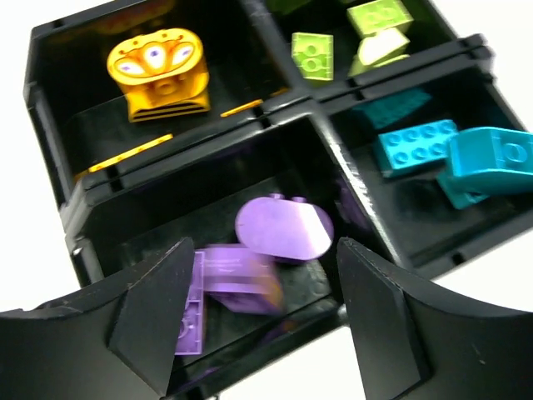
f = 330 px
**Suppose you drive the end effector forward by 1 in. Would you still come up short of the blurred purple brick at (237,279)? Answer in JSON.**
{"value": false}

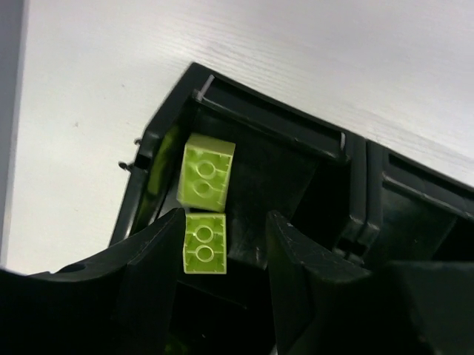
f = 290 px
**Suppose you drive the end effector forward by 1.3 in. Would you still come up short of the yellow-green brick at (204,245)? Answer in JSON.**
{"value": false}

